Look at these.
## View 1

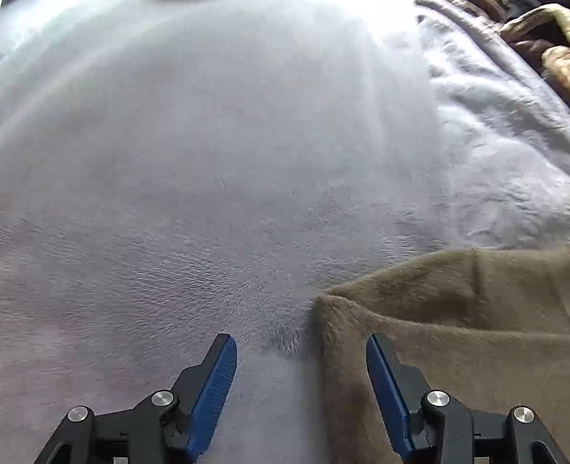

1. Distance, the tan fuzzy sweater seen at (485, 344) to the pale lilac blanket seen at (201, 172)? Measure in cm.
19.1cm.
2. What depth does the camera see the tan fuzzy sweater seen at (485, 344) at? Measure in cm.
13.6cm.
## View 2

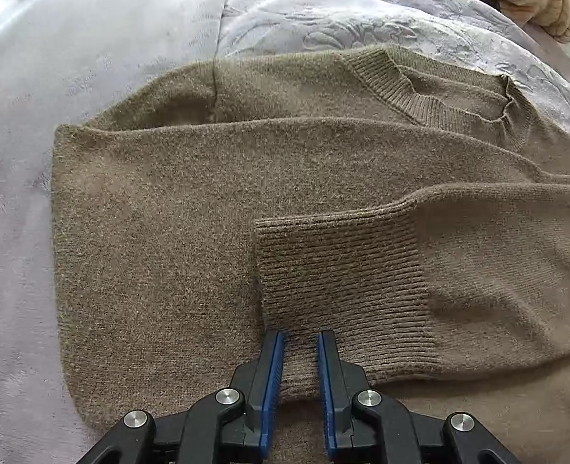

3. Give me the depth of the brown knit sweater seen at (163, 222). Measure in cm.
13.0cm.
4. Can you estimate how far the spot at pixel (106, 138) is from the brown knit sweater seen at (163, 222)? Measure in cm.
6.7cm.
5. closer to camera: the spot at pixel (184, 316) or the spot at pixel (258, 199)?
The spot at pixel (184, 316).
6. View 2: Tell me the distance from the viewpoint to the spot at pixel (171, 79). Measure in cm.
15.3cm.
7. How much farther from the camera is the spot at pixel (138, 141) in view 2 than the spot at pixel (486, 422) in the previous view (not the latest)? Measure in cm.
8.3cm.
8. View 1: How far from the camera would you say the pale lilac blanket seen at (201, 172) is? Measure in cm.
16.6cm.
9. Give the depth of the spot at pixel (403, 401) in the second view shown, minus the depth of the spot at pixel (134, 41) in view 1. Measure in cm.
-10.2cm.
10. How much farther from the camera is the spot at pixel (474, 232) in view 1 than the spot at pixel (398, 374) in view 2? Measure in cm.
6.5cm.
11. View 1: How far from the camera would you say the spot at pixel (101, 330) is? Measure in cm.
12.2cm.
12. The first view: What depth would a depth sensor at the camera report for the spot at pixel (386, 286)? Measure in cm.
14.9cm.
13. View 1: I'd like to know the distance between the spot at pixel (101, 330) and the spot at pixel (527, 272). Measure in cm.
26.5cm.
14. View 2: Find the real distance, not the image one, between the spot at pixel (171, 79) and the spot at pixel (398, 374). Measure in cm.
19.6cm.
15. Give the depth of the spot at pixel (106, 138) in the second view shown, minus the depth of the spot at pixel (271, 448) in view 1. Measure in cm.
3.1cm.
